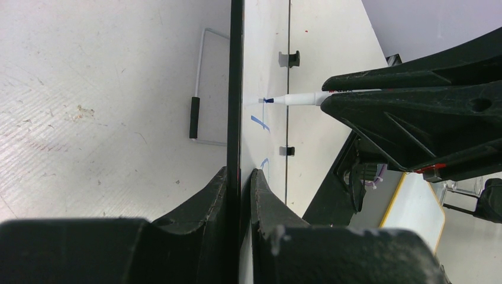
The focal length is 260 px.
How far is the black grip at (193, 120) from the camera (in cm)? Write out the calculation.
Actual size: about 5.3 cm
Edges: (193, 138), (195, 97)
Apparent size = sqrt((195 - 193)^2 + (138 - 97)^2) = 41 px
Distance from the camera = focal length * actual size / apparent size = 260 * 5.3 / 41 = 33.6 cm
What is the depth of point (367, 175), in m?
0.583
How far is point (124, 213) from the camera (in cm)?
28.0
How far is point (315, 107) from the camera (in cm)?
47.7
